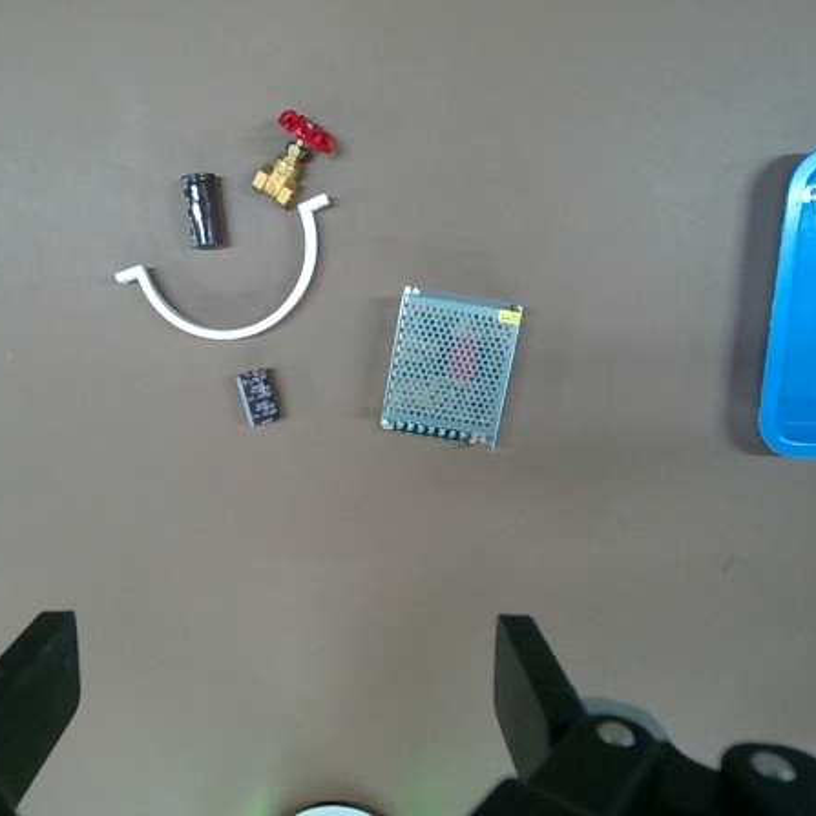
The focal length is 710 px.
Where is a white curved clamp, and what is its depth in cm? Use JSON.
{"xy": [132, 276], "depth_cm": 61.9}
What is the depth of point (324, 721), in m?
0.710
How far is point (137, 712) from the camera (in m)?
0.716
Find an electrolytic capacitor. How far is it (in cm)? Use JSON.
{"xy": [201, 187], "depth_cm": 60.6}
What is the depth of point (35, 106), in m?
0.620
